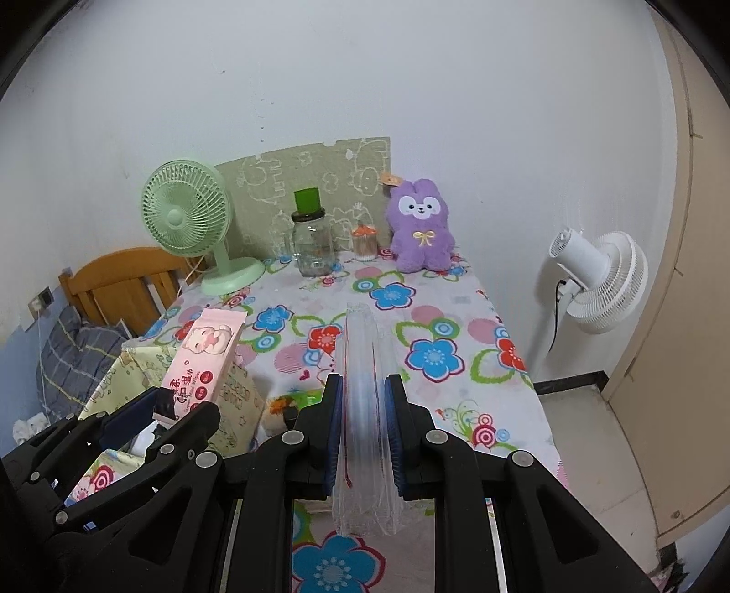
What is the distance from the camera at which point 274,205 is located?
0.67m

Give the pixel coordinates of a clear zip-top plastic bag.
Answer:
(363, 365)

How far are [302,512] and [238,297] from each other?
1.560ft

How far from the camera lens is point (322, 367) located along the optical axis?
38.3 centimetres

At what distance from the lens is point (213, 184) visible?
1.439 feet

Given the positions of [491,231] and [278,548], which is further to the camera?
[491,231]

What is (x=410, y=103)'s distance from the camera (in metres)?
0.51

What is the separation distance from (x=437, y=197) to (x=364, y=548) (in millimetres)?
638

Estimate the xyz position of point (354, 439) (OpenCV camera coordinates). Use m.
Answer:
(-0.004, 0.053, 0.110)

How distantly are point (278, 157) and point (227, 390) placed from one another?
0.58m

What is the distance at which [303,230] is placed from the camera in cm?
55.6

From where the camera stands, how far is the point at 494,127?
0.52 metres

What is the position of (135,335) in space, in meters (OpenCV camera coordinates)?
(-0.936, 0.092, 0.879)

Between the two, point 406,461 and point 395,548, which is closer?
point 406,461

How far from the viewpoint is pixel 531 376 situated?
39.19 inches

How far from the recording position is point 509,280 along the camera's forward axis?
0.76 m

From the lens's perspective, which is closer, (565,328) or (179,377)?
(179,377)

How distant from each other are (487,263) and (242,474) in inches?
31.14
